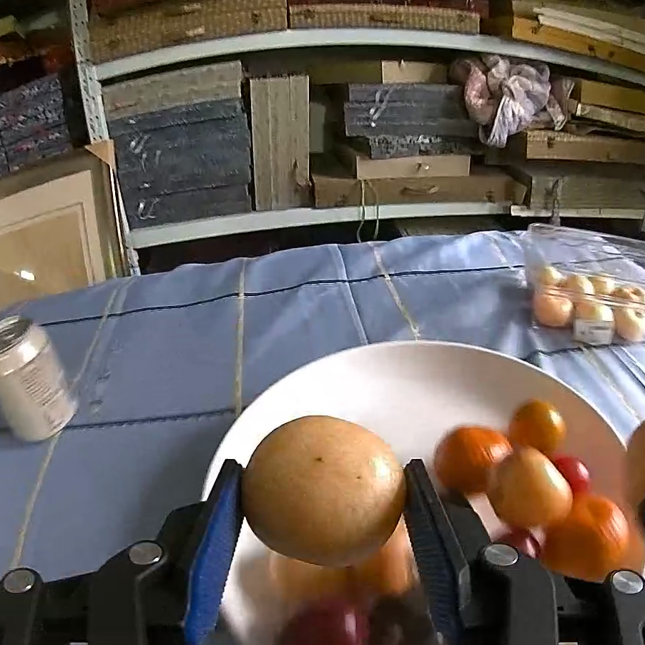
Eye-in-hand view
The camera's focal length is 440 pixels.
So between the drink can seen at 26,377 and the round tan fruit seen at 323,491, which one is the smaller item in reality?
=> round tan fruit
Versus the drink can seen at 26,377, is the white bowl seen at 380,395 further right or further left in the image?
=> right
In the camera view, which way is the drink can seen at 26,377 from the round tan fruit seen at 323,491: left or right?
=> left
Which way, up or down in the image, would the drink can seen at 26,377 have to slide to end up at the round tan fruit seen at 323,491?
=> down
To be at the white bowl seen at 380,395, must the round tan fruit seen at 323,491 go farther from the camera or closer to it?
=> farther
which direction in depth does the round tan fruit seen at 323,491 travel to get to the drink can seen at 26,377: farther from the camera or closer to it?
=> farther
